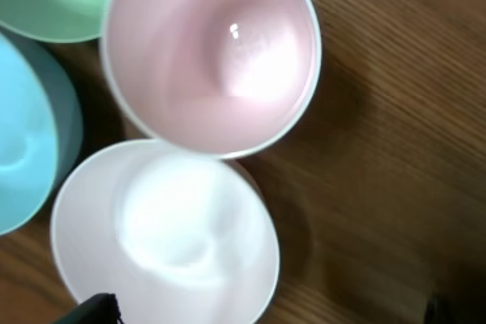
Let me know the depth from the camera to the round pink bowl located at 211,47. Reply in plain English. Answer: The camera sees the round pink bowl at a depth of 225 millimeters.
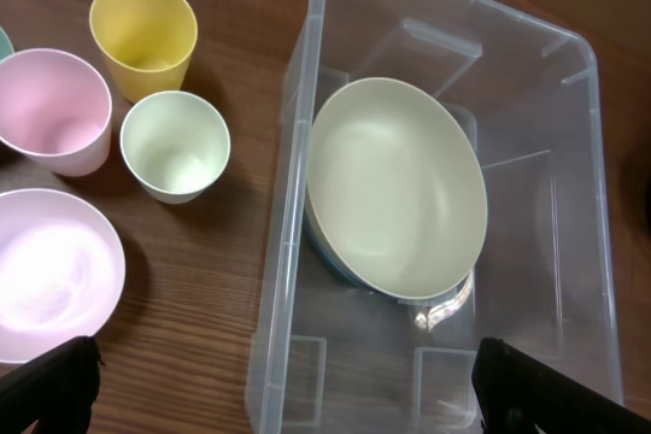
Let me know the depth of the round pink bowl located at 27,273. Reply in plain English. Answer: The camera sees the round pink bowl located at 27,273 at a depth of 303 millimeters.
